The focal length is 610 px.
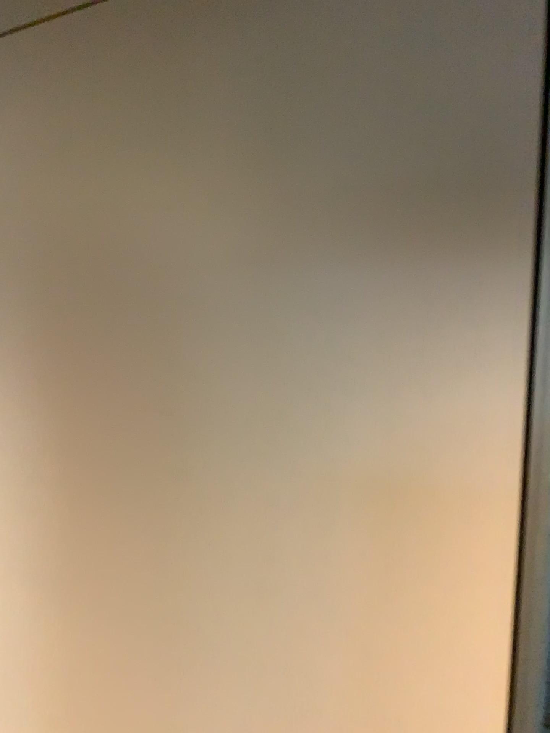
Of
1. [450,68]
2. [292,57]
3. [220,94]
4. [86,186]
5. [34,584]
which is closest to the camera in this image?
[450,68]

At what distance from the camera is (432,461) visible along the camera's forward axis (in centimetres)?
72

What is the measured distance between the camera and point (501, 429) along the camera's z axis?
673 millimetres

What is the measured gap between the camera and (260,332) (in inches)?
32.8

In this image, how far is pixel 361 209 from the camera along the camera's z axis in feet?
2.46

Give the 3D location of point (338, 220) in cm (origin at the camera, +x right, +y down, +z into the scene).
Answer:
(8, -17, 77)

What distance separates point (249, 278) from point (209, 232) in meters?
0.10

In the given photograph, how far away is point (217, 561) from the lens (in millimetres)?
891

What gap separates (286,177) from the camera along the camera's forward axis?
0.80m

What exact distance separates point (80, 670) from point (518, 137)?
106cm

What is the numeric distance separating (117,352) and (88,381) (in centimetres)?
8

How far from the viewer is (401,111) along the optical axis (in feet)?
2.35

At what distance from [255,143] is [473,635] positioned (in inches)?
26.4

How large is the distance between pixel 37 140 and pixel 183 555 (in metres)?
0.74

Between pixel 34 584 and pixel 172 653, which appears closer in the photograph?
pixel 172 653

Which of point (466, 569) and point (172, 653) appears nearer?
point (466, 569)

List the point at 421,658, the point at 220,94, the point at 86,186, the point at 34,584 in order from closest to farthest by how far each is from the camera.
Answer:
the point at 421,658 < the point at 220,94 < the point at 86,186 < the point at 34,584

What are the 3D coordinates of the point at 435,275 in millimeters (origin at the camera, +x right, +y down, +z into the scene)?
(187, -97, 704)

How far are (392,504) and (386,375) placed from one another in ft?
0.52

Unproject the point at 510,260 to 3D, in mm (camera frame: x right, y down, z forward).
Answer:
(255, -106, 658)

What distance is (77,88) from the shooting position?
3.27 ft

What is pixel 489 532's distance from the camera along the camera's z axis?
0.69m

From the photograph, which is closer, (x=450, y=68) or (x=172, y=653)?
(x=450, y=68)
